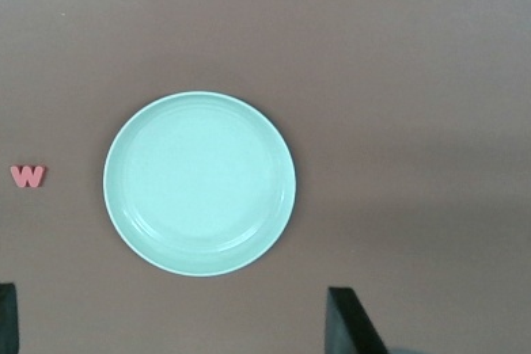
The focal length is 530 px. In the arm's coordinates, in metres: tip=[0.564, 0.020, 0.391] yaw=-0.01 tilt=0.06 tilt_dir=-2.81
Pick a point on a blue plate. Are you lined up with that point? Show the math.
Blue plate: pixel (200, 172)
Going straight down, the gripper lands at: (216, 115)
Offset right in the image ≈ -0.018 m
Offset up in the image ≈ -0.061 m
Image right, in the arm's axes = (cos(yaw), sin(yaw)) = (cos(-0.01), sin(-0.01)) = (1.000, -0.010)
Image up, in the arm's axes = (-sin(yaw), cos(yaw)) = (0.010, 1.000)
Move = offset right * image right + offset up * image up = -0.018 * (1.000, -0.010) + (-0.061) * (0.010, 1.000) = (-0.019, -0.061) m
New position = tip + move = (0.564, 0.020) + (-0.019, -0.061) = (0.545, -0.041) m
Length of the move = sqrt((-0.019)^2 + (-0.061)^2) = 0.064 m
Lined up (within 0.02 m)? 0.064 >= 0.02, so no
